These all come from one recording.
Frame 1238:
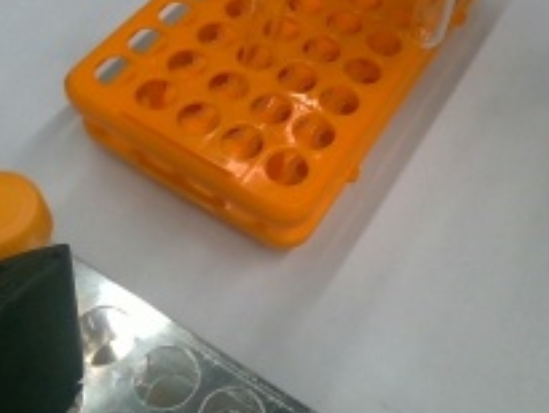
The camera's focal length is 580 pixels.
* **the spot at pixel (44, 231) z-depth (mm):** 141
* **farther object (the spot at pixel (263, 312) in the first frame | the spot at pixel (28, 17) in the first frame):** spot at pixel (28, 17) in the first frame
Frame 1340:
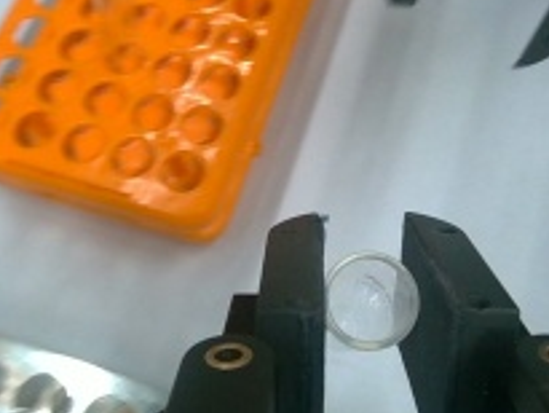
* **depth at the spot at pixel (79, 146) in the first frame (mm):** 300
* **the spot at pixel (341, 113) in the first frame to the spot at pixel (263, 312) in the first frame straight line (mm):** 97
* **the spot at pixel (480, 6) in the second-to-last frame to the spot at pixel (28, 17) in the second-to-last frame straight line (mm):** 276
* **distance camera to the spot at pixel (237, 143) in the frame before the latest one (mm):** 252
